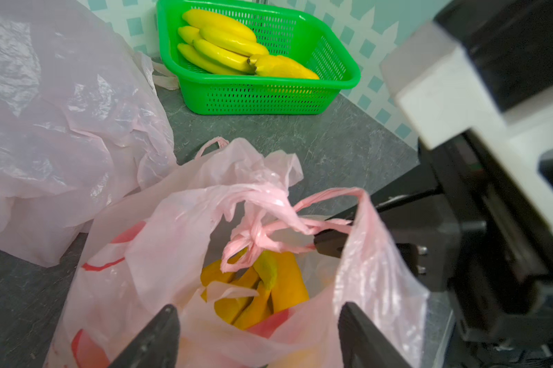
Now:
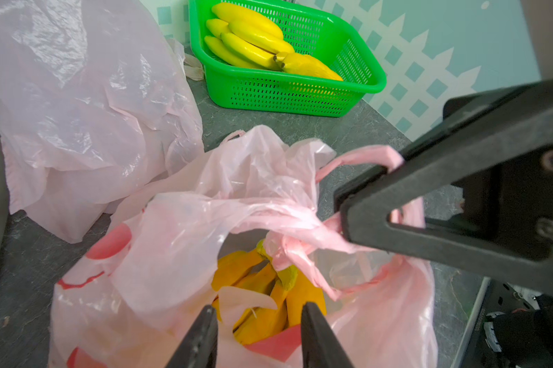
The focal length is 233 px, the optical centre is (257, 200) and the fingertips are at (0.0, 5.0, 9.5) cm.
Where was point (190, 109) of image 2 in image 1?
[158, 123]
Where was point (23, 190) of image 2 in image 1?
out of view
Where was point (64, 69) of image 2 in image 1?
[18, 97]
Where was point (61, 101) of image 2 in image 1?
[16, 129]
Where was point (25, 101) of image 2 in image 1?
out of view
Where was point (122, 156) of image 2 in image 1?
[88, 178]
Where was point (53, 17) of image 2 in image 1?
[2, 46]
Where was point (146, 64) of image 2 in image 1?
[104, 84]
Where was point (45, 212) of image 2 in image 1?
[16, 240]
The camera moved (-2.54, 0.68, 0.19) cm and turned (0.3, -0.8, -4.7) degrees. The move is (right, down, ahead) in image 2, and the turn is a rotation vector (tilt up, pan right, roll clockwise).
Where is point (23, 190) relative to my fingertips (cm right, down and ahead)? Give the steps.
In image 1: out of view, so can't triangulate
Estimated depth ≈ 18.3 cm
Right of the camera = (x − centre x) × depth ÷ focal length = (23 − 257) × 18.3 ÷ 233 = -18.4 cm
Down from the camera = (y − centre y) × depth ÷ focal length = (190 − 200) × 18.3 ÷ 233 = -0.8 cm
Offset = (right, down, depth) − fingertips = (-18.4, -0.8, 18.3) − (0.0, 5.0, 9.5) = (-18.4, -5.8, 8.8) cm
Between the fingers? no
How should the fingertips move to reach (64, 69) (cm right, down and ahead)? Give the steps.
In image 1: (18, 97)
Lens distortion: small
Without the rotation = (18, 97) rotated by (-0.3, 0.8, 4.7) degrees = (34, 81)
Shift in x = 34 − 64 = -30 px
Pixels from centre = 34 − 257 = -223 px
Depth = (focal length × move right − pixels from centre × move ahead) ÷ shift = (233 × (-2.54) − (-223) × 0.19) ÷ (-30) = (-591.82 − (-42.37)) ÷ (-30) = -549.45 ÷ (-30) = 18.3 cm
Right of the camera ≈ -15.3 cm
Down from the camera ≈ -9.6 cm
Offset = (right, down, depth) − fingertips = (-15.3, -9.6, 18.3) − (0.0, 5.0, 9.5) = (-15.3, -14.6, 8.8) cm
Between the fingers? no
